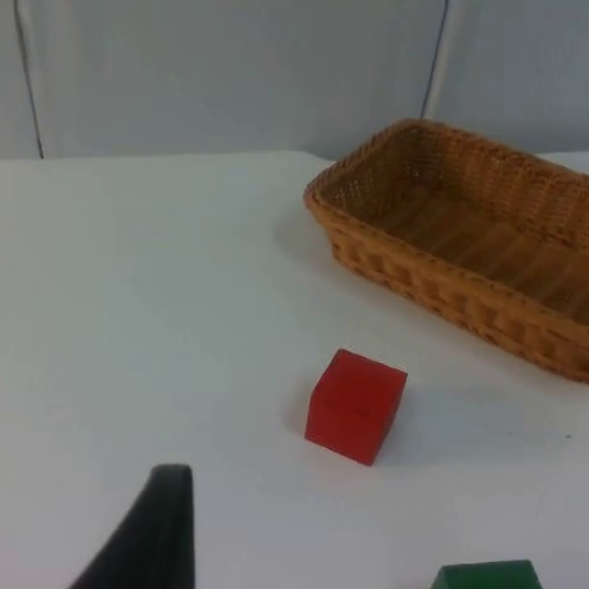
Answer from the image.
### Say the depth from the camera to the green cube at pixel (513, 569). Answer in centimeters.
40.4 centimeters

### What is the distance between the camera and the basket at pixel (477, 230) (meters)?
0.686 meters

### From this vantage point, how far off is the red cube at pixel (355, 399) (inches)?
19.1 inches

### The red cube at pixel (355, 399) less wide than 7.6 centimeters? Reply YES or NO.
YES

